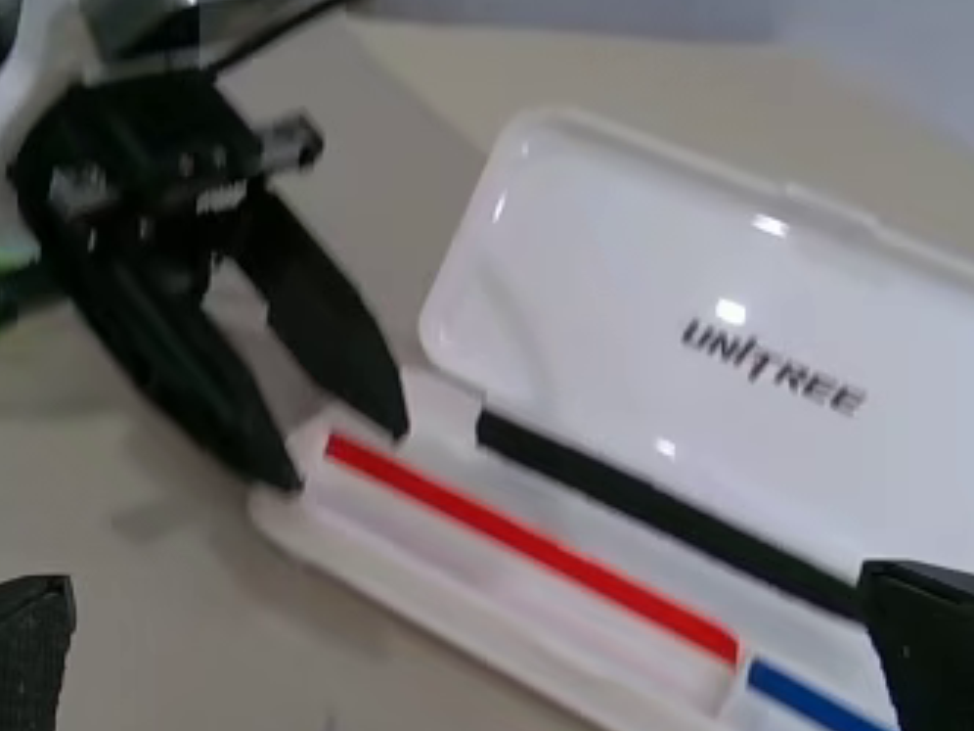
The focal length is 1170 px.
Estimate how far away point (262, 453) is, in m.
0.28
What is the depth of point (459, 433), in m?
0.37
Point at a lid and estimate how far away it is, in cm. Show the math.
Pixel: (825, 380)
Opposite edges: (726, 516), (858, 212)
Size in pixels = sqrt((858 - 726)^2 + (516 - 212)^2) = 331 px
True size ≈ 9.5 cm
Depth = focal length * true size / size in pixels = 1170 * 9.5 / 331 = 33.6 cm
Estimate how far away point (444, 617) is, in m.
0.30
